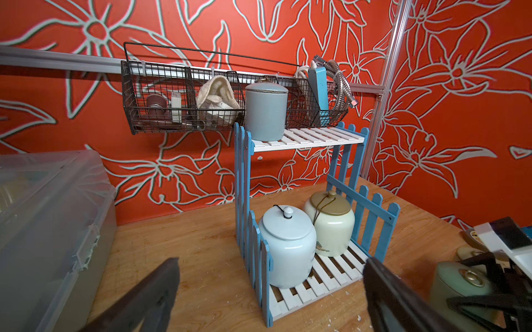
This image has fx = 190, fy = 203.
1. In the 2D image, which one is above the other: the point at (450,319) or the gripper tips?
The gripper tips.
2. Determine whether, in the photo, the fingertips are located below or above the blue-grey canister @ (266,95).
Below.
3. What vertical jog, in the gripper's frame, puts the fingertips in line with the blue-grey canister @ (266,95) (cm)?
Up by 3.9 cm.
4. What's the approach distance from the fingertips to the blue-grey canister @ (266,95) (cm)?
26.0 cm.
